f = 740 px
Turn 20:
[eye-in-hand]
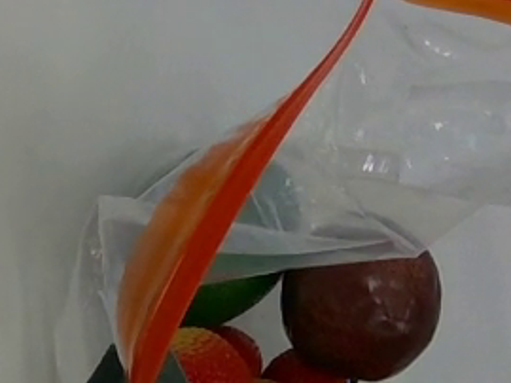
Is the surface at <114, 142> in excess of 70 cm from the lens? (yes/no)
no
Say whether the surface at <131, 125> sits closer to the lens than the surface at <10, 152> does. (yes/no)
no
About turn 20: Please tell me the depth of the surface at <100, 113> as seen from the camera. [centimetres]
about 32.4 cm
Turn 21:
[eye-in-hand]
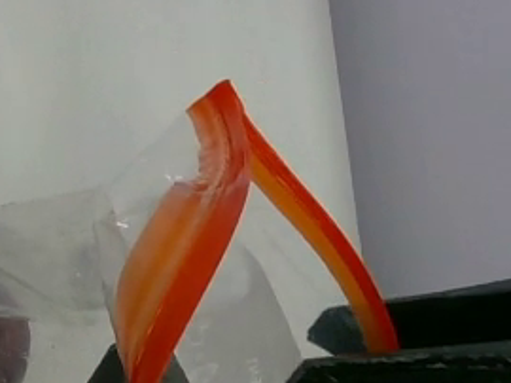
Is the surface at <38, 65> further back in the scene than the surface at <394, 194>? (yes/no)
no
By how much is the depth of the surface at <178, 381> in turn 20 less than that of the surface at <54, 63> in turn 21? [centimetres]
30.3 cm
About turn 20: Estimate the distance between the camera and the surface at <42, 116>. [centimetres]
about 30.2 cm
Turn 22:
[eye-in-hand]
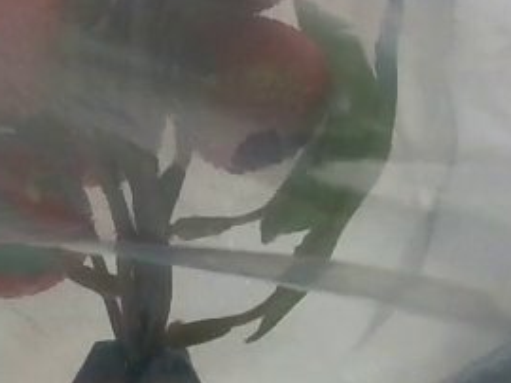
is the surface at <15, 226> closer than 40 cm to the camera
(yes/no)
yes
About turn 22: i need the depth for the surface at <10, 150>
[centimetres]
about 20.5 cm
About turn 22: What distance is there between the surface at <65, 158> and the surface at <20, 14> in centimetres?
about 4.2 cm
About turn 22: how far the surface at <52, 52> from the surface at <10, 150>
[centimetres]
about 3.2 cm
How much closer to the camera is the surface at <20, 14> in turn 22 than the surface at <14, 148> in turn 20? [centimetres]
8.2 cm
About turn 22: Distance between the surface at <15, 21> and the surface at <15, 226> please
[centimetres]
about 5.8 cm
